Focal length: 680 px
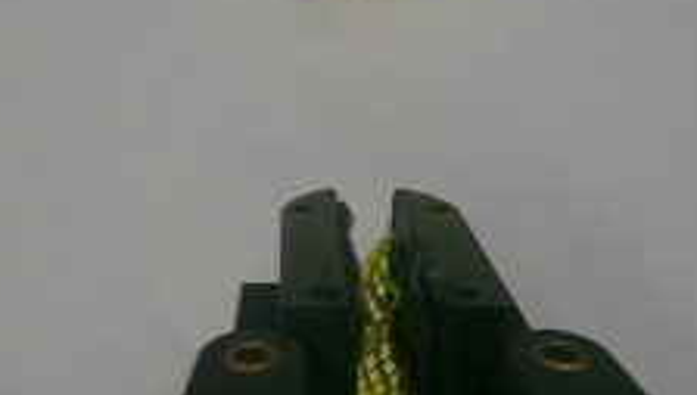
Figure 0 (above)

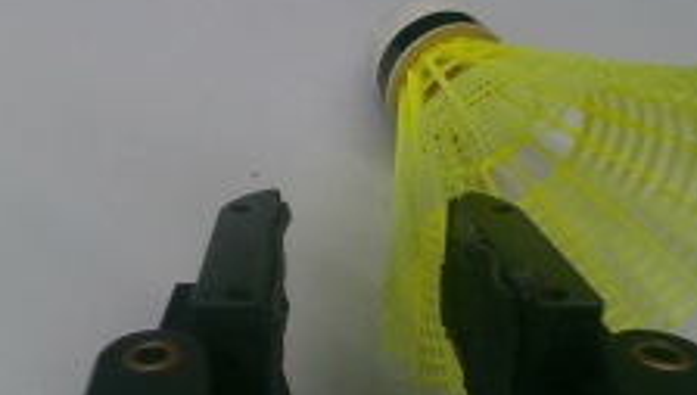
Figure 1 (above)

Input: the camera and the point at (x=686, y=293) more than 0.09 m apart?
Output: yes
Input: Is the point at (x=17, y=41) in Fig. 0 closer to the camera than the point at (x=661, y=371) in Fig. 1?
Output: no
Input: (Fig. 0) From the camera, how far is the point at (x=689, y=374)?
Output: 0.158 m
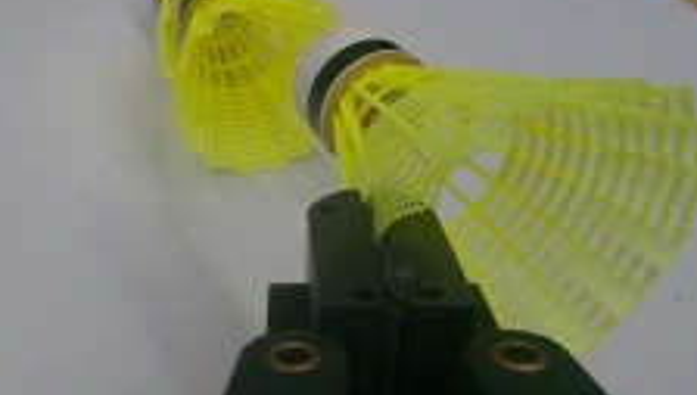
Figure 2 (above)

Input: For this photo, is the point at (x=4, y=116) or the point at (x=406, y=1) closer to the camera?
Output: the point at (x=4, y=116)
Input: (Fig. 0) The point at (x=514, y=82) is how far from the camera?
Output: 0.208 m
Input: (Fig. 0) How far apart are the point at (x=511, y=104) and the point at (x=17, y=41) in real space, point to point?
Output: 0.163 m
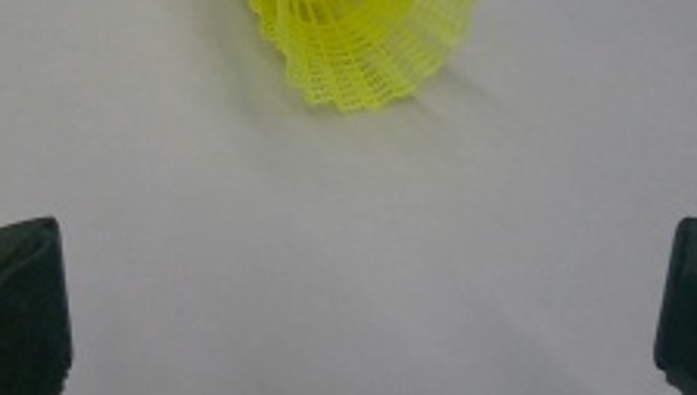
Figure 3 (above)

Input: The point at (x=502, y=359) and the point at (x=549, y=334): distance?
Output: 0.016 m
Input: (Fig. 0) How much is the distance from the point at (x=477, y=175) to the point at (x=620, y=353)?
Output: 0.058 m
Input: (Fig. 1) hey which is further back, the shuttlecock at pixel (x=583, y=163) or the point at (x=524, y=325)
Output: the shuttlecock at pixel (x=583, y=163)
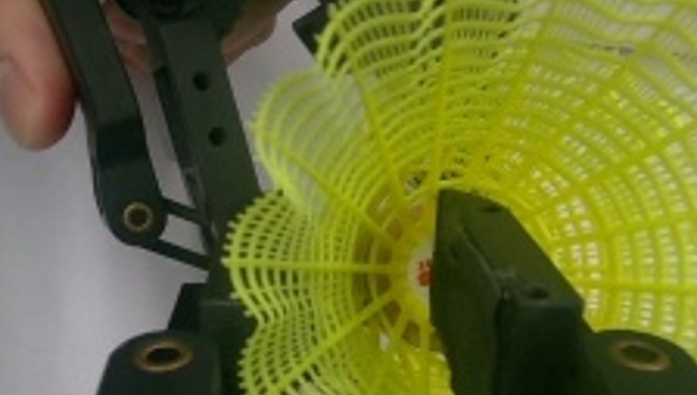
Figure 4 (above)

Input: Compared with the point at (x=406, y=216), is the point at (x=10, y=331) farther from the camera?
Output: yes
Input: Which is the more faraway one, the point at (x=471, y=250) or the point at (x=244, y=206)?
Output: the point at (x=244, y=206)
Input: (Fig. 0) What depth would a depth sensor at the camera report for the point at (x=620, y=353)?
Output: 0.160 m
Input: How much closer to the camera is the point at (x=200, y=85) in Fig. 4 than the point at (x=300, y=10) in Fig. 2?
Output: 0.092 m
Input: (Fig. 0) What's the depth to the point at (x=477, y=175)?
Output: 0.189 m
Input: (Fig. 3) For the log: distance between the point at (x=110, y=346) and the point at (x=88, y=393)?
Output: 0.011 m
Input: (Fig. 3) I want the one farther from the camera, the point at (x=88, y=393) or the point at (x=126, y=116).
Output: the point at (x=126, y=116)
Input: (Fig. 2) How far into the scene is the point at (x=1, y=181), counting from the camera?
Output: 0.215 m
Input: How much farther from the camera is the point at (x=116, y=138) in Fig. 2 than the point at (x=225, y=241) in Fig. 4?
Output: 0.127 m
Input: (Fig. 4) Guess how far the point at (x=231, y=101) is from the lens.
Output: 0.124 m
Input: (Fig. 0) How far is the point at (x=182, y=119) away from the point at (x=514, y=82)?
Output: 0.101 m
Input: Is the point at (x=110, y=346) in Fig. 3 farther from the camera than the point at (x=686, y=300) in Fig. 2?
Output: no
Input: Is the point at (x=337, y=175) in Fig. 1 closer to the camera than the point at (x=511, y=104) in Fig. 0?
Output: yes
